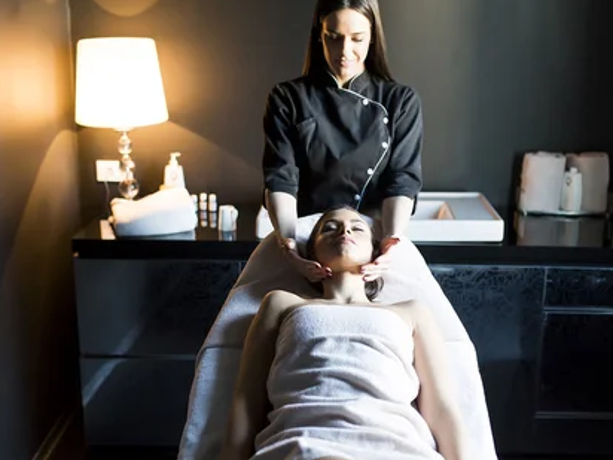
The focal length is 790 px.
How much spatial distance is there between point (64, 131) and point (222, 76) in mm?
569

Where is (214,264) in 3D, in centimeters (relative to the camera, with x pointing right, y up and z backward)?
(-28, -10, -243)

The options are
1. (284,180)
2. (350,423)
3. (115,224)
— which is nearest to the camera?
(350,423)

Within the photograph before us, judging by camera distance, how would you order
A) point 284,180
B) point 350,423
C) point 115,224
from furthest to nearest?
point 115,224, point 284,180, point 350,423

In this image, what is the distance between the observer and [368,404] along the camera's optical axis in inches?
56.1

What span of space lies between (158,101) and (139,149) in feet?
1.06

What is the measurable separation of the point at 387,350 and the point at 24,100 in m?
1.44

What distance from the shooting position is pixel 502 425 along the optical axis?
2.51m

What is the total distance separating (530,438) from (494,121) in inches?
43.1

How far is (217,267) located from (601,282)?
1.17m

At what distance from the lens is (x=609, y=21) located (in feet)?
8.83

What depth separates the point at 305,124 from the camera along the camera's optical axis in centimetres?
195

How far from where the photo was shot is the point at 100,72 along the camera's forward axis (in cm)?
251

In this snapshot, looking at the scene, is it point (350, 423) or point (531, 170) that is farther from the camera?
point (531, 170)

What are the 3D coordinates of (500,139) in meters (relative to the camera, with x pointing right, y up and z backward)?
(0.69, 0.32, -2.81)

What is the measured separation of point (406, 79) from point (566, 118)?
1.91 feet

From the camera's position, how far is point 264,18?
9.08 feet

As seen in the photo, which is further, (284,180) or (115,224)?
(115,224)

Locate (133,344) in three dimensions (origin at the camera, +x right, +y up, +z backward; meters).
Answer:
(-0.54, -0.36, -2.50)

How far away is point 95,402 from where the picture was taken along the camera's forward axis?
2548 mm

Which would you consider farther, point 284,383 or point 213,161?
point 213,161

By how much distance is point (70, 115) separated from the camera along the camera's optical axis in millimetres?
2819

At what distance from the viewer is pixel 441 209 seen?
2695 millimetres
